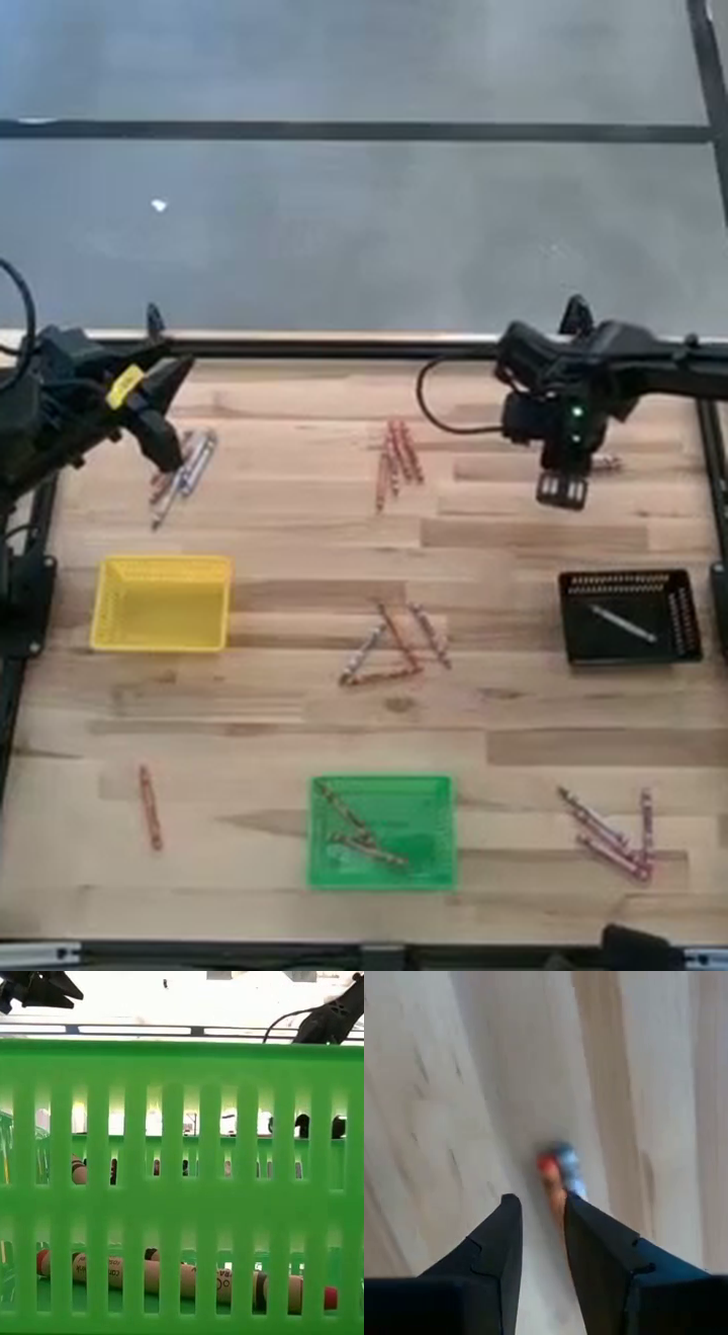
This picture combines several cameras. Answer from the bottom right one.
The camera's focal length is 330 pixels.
Prompt: How far ahead, along the approach direction, is the crayon near (556, 1169) from the gripper fingers, in centimetres? Round it. Leave out the unit.
Response: 4

